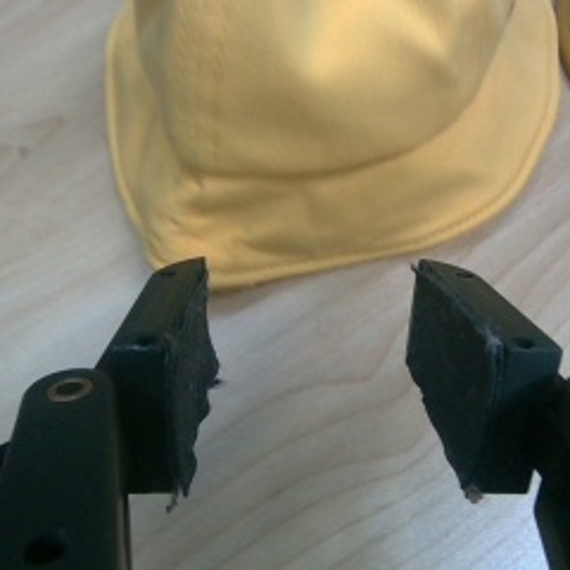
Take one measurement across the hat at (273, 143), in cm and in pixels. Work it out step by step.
True size ≈ 16.6 cm
Edge pixels: (110, 143), (542, 143)
Size in the image = 542 - 110 = 432 px
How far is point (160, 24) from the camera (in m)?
0.131
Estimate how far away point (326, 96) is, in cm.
13.2
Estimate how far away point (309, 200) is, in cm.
16.2
